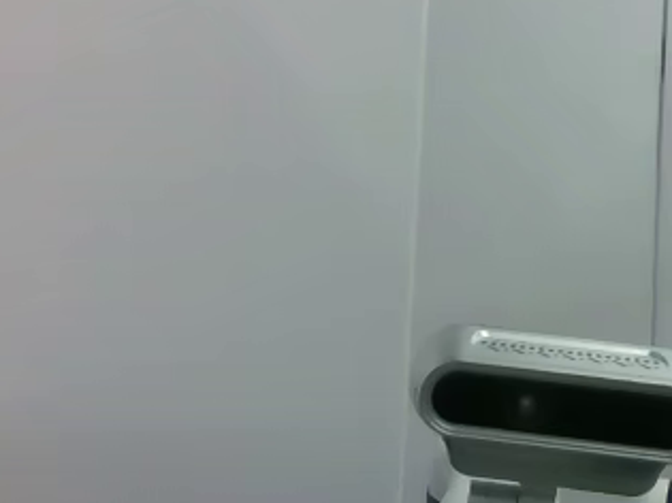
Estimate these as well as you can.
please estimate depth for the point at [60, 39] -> about 3.0 ft
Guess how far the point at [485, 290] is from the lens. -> about 4.7 ft
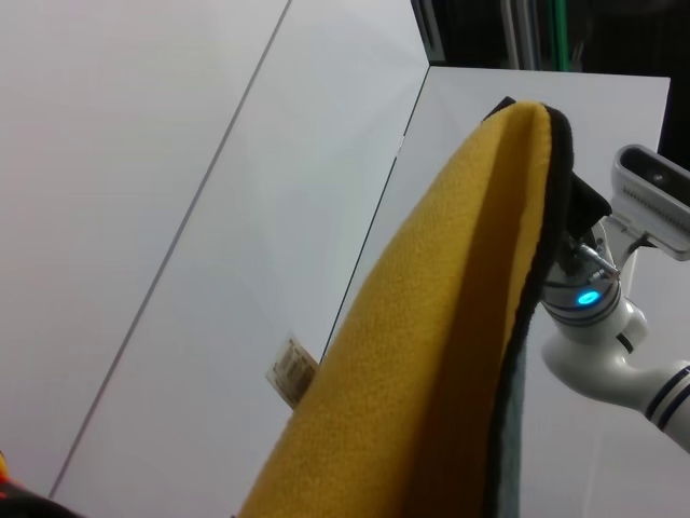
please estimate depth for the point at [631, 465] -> about 2.7 ft
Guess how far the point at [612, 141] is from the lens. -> about 3.4 ft
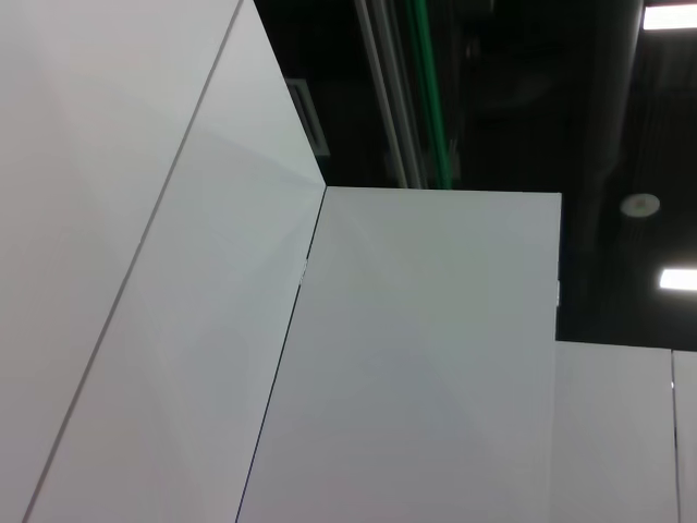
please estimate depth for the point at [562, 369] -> about 5.1 ft
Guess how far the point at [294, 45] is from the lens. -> about 9.6 ft
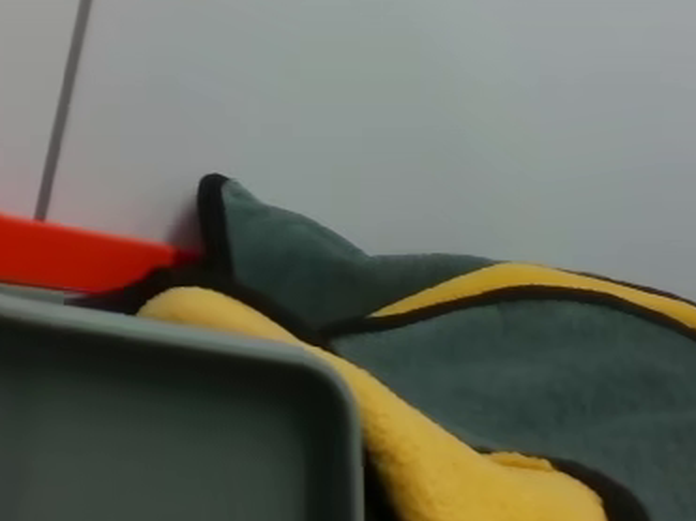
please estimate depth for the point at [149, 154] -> about 1.4 ft
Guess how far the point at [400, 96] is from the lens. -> about 1.6 ft
